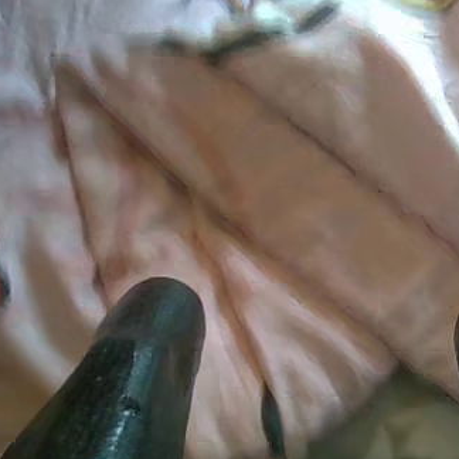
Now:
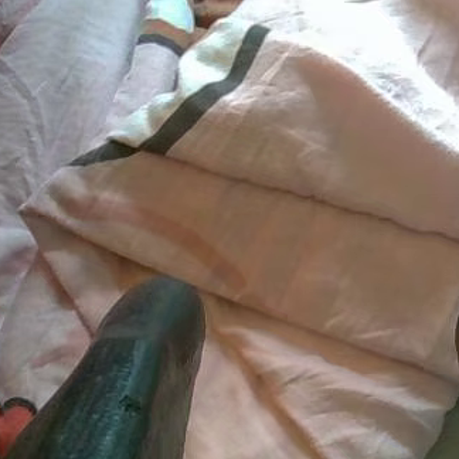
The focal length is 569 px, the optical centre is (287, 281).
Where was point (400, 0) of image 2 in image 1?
[438, 46]
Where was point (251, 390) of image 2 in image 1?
[215, 295]
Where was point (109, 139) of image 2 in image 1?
[171, 34]
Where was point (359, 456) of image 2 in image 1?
[298, 383]
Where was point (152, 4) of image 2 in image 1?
out of view
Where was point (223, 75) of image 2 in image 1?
[291, 26]
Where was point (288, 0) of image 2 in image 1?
[356, 1]
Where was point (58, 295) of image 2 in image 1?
[58, 147]
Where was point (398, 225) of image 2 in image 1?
[395, 202]
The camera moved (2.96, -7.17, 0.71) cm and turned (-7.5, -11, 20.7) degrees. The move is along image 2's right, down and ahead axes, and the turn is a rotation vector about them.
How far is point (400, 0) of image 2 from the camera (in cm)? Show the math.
Match in image 1: (438, 46)
Lens distortion: small
Without the rotation = (438, 46) rotated by (7.5, 11, -20.7) degrees = (453, -129)
Disparity in y = -129 - 0 = -129 px
Pixels from centre = -129 - 281 = -410 px
Depth = (focal length × move down - pixels from centre × move ahead) / disparity = (569 × (-7.17) - (-410) × 0.71) / (-129) = (-4079.73 - (-291.1)) / (-129) = -3788.63 / (-129) = 29.4 cm
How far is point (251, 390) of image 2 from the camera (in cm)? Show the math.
Match in image 1: (215, 295)
Lens distortion: small
Without the rotation = (215, 295) rotated by (7.5, 11, -20.7) degrees = (319, 227)
Disparity in y = 227 - 390 = -163 px
Pixels from centre = 227 - 281 = -54 px
Depth = (focal length × move down - pixels from centre × move ahead) / disparity = (569 × (-7.17) - (-54) × 0.71) / (-163) = (-4079.73 - (-38.34)) / (-163) = -4041.39 / (-163) = 24.8 cm
